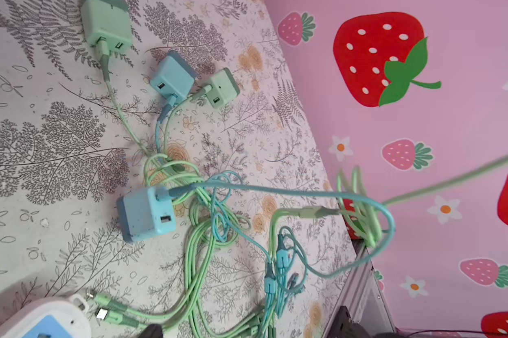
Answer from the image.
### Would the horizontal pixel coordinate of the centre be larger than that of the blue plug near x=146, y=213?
yes

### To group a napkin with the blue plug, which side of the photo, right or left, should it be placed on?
left

